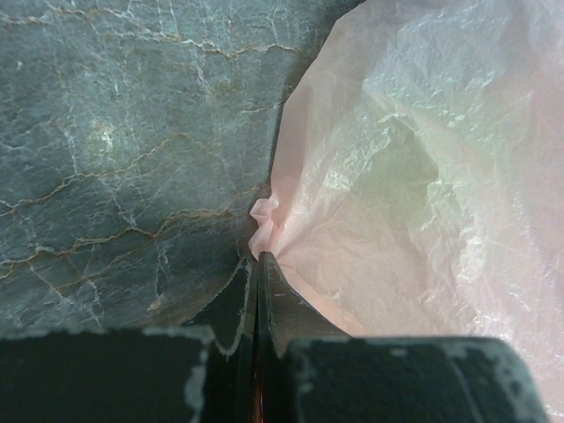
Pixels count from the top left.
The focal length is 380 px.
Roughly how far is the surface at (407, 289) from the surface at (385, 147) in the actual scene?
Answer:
7.0 cm
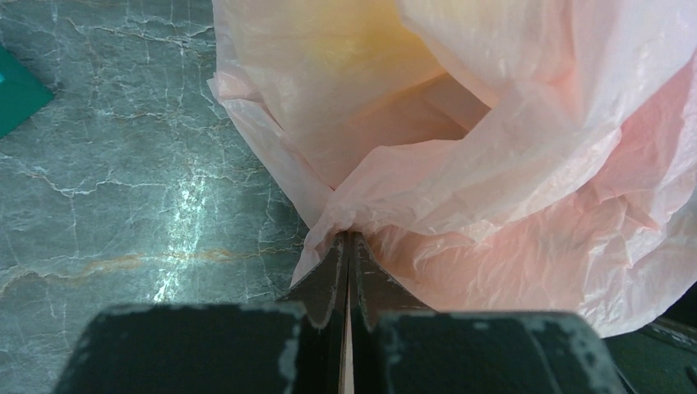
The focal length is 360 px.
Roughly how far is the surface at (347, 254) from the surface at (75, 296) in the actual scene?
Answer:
10.5 cm
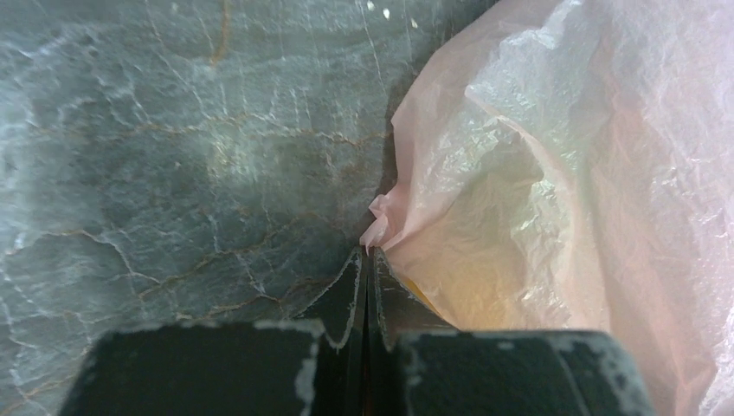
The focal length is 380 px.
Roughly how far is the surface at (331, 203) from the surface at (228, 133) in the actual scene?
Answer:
4.5 cm
